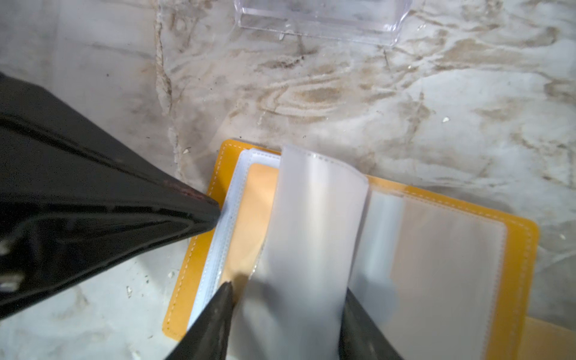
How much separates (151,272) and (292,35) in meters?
0.161

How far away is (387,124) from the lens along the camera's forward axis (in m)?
0.117

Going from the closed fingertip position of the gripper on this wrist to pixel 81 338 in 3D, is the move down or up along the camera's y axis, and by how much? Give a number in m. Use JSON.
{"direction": "down", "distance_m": 0.033}

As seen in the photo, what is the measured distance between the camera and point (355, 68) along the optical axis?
0.125m

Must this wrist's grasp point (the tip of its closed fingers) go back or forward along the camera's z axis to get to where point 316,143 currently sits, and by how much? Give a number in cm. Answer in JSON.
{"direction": "forward", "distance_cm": 2.5}

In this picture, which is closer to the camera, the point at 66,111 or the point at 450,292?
the point at 66,111

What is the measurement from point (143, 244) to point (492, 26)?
22.2cm

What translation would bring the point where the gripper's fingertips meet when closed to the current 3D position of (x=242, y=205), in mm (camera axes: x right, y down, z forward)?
(-21, -37, 11)

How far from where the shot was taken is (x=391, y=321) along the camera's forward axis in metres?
0.092

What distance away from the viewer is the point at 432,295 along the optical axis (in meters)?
0.093

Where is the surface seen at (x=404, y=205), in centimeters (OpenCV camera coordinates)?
(6.0, 1.3, 10.0)

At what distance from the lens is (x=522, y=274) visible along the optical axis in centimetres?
9.1

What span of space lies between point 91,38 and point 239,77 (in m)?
0.118

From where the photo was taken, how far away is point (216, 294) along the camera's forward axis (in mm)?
84

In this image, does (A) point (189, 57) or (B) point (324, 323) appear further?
(A) point (189, 57)

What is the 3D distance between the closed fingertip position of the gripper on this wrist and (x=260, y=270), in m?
0.014

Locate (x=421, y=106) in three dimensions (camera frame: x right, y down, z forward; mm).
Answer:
(80, -39, 117)

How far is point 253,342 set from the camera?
88 millimetres

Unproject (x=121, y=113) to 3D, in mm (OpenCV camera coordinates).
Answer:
(-108, -40, 134)

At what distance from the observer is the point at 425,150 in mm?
113

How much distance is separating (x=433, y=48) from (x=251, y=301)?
16.8 cm

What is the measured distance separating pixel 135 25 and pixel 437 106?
209 mm

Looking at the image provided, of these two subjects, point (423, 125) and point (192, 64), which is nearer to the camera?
point (423, 125)

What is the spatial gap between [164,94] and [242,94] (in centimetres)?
5.4

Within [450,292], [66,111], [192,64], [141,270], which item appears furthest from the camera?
[192,64]

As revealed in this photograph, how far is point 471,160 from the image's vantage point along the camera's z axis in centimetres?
11.0

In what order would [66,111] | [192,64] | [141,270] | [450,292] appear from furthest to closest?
[192,64], [141,270], [450,292], [66,111]
